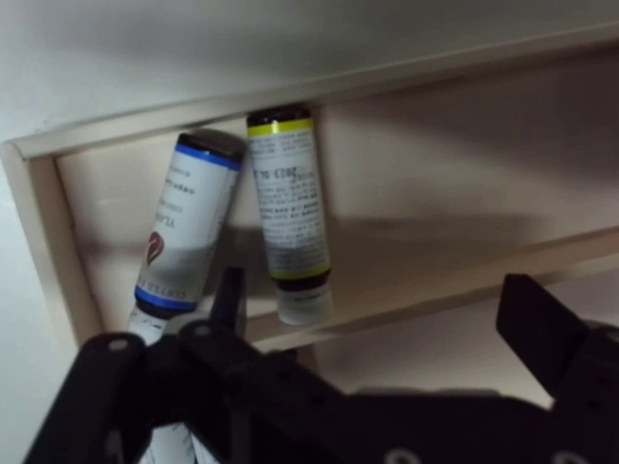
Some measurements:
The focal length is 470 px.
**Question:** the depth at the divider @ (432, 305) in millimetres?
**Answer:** 190 millimetres or so.

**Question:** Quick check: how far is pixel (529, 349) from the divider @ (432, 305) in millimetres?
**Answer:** My estimate is 49 millimetres.

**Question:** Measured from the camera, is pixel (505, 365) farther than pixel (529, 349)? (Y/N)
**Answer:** Y

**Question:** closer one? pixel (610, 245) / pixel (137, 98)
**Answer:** I'd say pixel (137, 98).

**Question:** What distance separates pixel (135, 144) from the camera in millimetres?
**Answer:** Around 170 millimetres.

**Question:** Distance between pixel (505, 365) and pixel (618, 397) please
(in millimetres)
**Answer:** I'd say 137 millimetres.

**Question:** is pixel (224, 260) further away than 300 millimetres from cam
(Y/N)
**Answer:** N

